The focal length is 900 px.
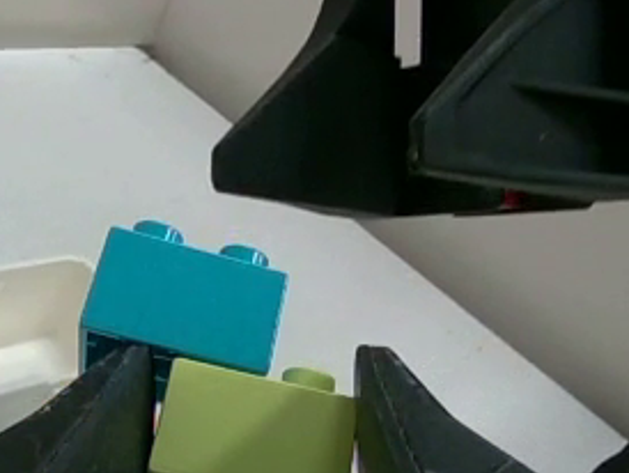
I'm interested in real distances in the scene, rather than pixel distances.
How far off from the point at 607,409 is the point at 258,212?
38.0cm

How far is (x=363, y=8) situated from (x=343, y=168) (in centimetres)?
5.2

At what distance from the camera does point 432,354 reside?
30.57 inches

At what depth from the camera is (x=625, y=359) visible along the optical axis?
2.719 feet

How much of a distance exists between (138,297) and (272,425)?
31 mm

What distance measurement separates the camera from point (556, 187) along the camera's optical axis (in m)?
0.219

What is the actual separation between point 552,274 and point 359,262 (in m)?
0.183

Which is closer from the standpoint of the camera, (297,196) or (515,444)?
(297,196)

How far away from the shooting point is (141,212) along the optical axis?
76.9 cm

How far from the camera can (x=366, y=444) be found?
12.7 centimetres

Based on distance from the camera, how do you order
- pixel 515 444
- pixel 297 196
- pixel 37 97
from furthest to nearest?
pixel 37 97 → pixel 515 444 → pixel 297 196

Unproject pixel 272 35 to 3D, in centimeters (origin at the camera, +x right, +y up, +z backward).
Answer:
(-4.7, 22.1, -100.0)

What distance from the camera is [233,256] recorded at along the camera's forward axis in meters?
0.160

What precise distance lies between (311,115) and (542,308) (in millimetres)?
647

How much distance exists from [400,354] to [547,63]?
0.552 m

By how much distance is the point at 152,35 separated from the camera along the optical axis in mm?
1097

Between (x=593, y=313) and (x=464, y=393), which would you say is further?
(x=593, y=313)

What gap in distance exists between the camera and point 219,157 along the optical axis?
246 mm

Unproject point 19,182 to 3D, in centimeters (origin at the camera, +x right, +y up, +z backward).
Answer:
(-24.2, 4.4, -73.3)

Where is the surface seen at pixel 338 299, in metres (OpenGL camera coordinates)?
(0.021, -0.056, -0.788)

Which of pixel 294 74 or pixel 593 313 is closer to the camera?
pixel 294 74

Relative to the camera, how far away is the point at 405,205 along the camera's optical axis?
29.8 centimetres

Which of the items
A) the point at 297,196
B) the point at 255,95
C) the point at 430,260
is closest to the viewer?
the point at 297,196
